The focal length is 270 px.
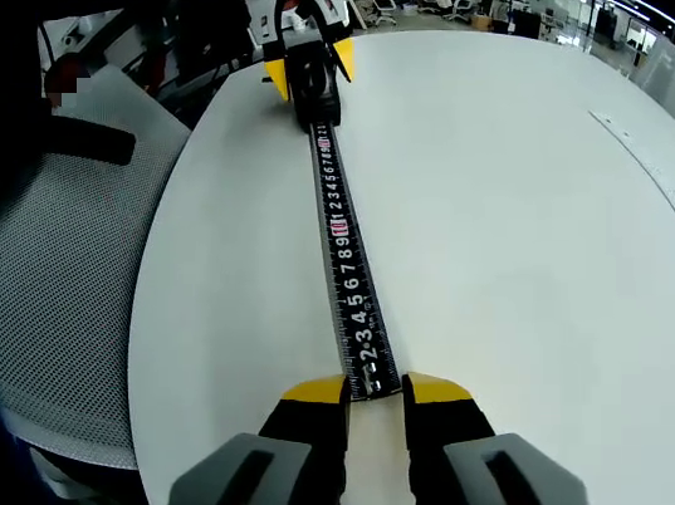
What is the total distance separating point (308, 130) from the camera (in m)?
0.25

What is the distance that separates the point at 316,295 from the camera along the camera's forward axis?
0.16m

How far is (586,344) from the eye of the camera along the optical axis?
0.333 feet

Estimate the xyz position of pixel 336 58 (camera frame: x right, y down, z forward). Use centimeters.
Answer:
(-0.8, -19.9, 22.2)

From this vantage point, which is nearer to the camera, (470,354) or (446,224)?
(470,354)

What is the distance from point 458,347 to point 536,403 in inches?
2.35

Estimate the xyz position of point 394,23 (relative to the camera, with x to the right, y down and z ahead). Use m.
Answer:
(0.759, -3.667, 3.010)

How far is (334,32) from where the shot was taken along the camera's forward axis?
8.04 inches

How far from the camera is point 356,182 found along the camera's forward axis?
0.20 metres

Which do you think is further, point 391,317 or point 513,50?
point 513,50

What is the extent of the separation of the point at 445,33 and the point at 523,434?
73.9 cm

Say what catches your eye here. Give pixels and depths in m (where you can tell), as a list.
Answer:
- power strip [661,186]
- blade [343,263]: 0.151 m
- case [311,77]: 0.212 m

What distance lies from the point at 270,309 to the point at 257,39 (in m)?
0.25

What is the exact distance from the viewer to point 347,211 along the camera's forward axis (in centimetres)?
17.3

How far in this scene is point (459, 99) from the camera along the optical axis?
25.0cm

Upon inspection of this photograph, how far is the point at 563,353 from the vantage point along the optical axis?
0.344ft

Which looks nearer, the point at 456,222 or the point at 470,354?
the point at 470,354

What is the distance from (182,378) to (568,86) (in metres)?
0.64
